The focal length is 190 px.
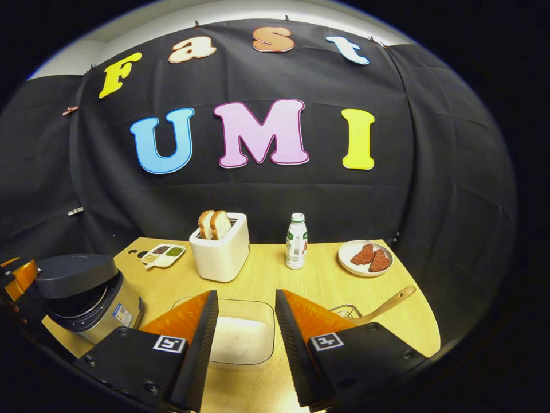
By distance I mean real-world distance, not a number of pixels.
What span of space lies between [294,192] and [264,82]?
22.33 inches

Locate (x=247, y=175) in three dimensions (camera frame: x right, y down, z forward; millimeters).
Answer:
(-113, -145, 747)

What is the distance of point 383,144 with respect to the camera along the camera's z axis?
73.4cm

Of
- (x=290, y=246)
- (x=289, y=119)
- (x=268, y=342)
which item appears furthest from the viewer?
(x=289, y=119)

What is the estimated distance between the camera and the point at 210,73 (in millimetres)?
566

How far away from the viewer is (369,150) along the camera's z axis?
0.743 metres

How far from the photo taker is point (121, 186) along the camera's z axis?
617mm

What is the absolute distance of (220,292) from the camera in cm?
46.8

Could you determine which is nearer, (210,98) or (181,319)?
(181,319)

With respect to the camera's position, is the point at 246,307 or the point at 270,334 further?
the point at 246,307

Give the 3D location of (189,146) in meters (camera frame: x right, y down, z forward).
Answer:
(-0.341, -0.287, 0.664)

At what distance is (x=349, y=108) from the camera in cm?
67.6

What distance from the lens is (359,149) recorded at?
739mm

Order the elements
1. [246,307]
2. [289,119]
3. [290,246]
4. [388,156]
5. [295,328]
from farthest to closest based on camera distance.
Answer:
[388,156], [289,119], [290,246], [246,307], [295,328]

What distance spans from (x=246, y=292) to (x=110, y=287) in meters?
0.368

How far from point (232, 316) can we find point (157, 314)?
0.692 ft

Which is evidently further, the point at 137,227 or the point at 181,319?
the point at 137,227

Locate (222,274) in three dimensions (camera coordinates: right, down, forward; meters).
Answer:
(-0.150, 0.231, 0.497)

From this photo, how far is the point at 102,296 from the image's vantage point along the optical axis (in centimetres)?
17.0

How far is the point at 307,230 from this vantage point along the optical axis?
2.790 ft

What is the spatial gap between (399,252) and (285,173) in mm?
830

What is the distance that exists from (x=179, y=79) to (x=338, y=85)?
722 mm

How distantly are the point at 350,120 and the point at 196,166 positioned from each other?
2.356 feet
